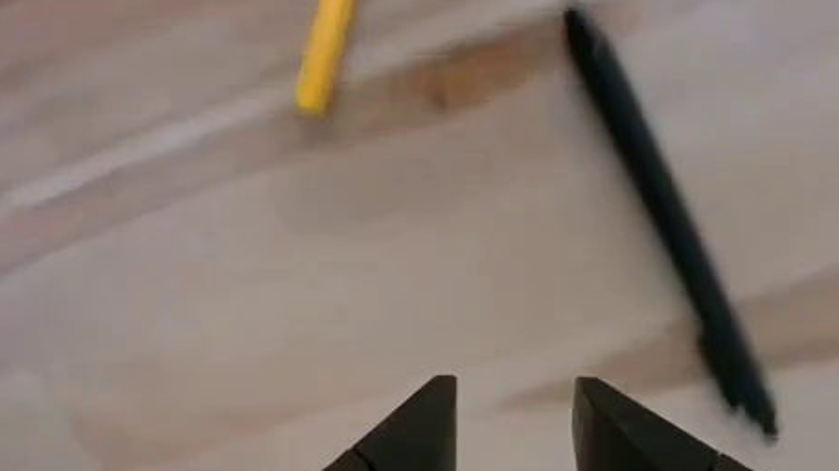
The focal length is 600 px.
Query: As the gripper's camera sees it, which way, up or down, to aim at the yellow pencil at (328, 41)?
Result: Go up.
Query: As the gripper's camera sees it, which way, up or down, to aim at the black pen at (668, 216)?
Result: Go up.
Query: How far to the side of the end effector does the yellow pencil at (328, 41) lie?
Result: 4.4cm left, roughly.
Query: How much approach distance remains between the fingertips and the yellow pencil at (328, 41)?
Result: 5.9cm more.
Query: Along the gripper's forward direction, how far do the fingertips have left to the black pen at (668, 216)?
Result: Something like 6.7cm.
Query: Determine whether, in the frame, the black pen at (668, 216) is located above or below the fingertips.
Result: In the frame, the black pen at (668, 216) is above the fingertips.
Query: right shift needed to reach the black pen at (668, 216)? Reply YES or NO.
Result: YES
